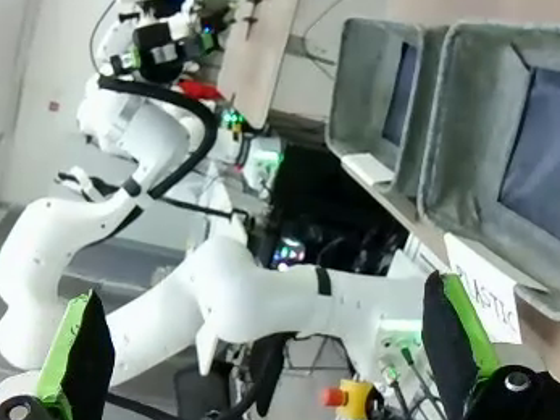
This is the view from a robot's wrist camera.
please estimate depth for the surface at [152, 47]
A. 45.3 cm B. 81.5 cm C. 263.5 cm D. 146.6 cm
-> B
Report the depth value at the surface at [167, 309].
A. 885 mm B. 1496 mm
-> A
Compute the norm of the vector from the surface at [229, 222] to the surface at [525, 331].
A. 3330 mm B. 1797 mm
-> B
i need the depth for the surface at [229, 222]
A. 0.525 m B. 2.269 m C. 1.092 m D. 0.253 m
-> B
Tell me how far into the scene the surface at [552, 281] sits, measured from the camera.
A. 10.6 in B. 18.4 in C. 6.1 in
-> B
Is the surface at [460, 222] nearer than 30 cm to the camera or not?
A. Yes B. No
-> B
